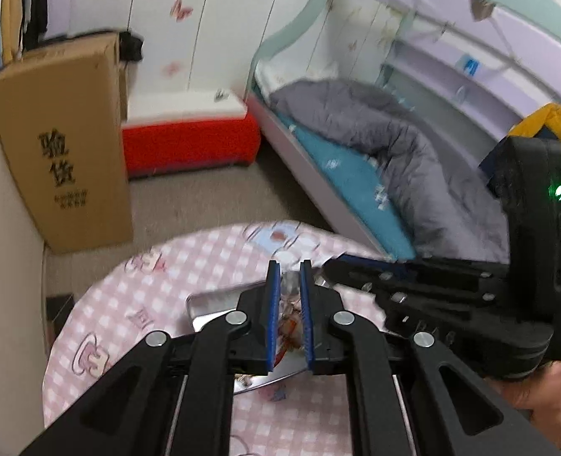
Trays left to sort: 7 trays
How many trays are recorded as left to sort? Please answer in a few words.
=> 7 trays
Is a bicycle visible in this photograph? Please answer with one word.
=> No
Say the depth of the surface at (x=289, y=365). Measure in centimeters.
=> Roughly 24.8 centimetres from the viewpoint.
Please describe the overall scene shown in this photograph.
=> A black robotic gripper extends over a table covered with a pink and white checked cloth, on which a light-coloured tray holding small items rests. Behind the table, a bed with teal bedding and a rumpled grey cover stands on a brown floor. A tall cardboard box is visible on the left.
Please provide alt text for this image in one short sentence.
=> A black robotic gripper reaches over a tray on a checked tablecloth in a bedroom.
